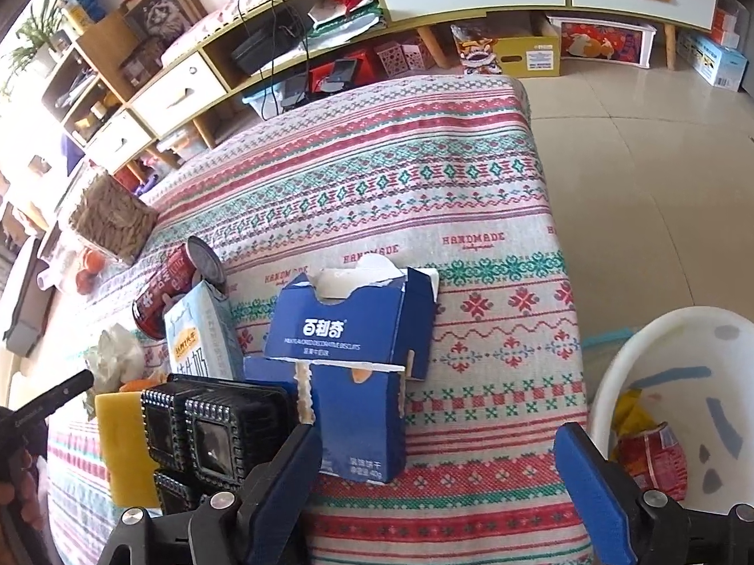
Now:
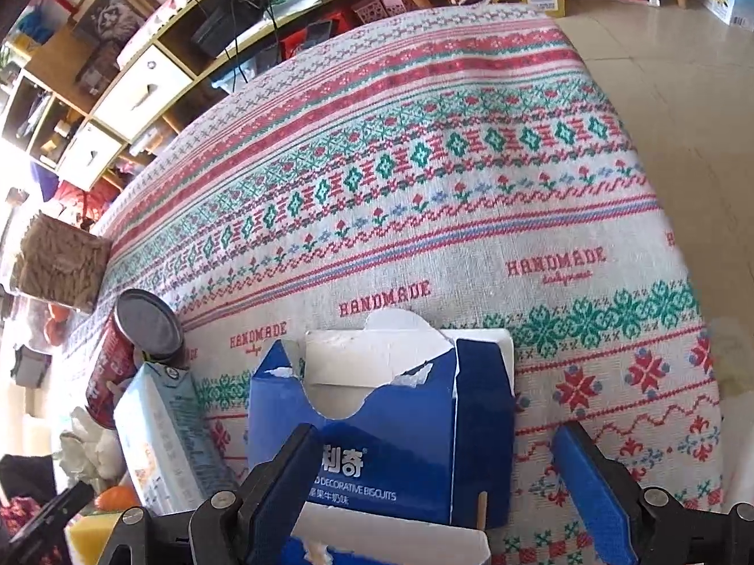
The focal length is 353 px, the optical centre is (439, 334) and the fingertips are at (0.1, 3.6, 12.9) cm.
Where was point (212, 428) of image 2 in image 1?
[239, 334]
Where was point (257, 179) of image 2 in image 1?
[296, 181]
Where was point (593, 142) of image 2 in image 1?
[512, 174]
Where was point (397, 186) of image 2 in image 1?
[388, 194]
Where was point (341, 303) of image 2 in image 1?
[345, 256]
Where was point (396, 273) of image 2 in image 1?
[380, 240]
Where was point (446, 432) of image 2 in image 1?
[395, 310]
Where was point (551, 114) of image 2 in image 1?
[490, 157]
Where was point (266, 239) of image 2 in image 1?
[300, 218]
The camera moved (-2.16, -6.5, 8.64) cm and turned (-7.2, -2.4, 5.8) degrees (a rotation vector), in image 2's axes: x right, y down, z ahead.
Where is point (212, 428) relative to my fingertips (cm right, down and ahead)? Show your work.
Same point in image 1: (239, 334)
Lens distortion: too large to triangulate
Estimated depth ≈ 15.5 cm
Right of the camera ≈ -12.1 cm
Down from the camera ≈ 5.0 cm
From the fingertips = (right, down, depth) - fingertips = (-12.1, 5.0, 15.5) - (0.1, 3.6, 12.9) = (-12.2, 1.4, 2.6) cm
Is that point where the fingertips would close? no
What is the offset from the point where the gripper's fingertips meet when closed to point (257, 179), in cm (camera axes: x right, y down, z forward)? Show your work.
Same point in image 1: (296, 181)
Lens distortion: significant, but it mostly cancels in the depth
Corrected for the turn = (296, 181) rotated by (7.2, 2.4, -5.8) degrees = (287, 144)
Shift in y = 144 - 179 = -35 px
Pixels from centre = 144 - 334 = -190 px
Depth = (focal length * move down - pixels from centre * move ahead) / shift = (353 * (-6.5) - (-190) * 8.64) / (-35) = (-2294.5 - (-1641.6)) / (-35) = -652.9 / (-35) = 18.7 cm
Right of the camera ≈ -11.6 cm
Down from the camera ≈ -9.9 cm
From the fingertips = (right, down, depth) - fingertips = (-11.6, -9.9, 18.7) - (0.1, 3.6, 12.9) = (-11.7, -13.5, 5.8) cm
Is that point where the fingertips would close? no
